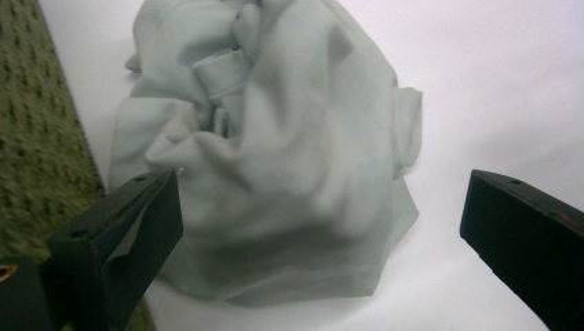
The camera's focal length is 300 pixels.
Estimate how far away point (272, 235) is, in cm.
11.1
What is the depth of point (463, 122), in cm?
26.1
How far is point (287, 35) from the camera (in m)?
0.104
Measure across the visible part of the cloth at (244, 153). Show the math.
True span ≈ 20.2 cm
Edges: (112, 153), (418, 153)
Span in pixels = 418 - 112 = 306 px
